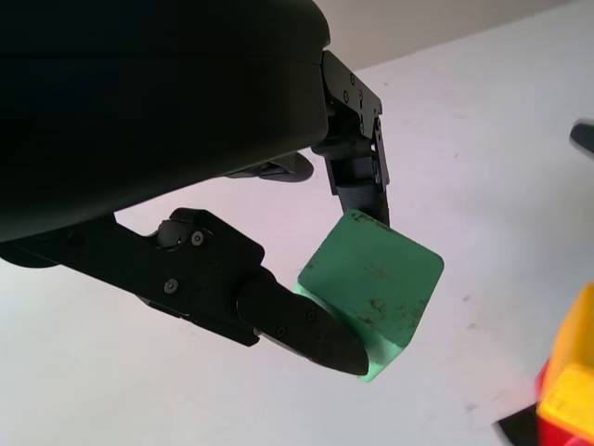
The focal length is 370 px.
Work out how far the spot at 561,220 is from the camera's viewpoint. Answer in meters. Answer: 0.301 meters
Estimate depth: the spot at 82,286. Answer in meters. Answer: 0.342 meters
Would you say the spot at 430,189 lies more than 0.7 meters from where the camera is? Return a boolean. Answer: false
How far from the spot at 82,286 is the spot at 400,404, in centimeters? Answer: 29.7 centimeters
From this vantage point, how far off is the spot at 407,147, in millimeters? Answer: 388 millimeters
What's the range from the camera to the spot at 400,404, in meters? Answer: 0.226 meters
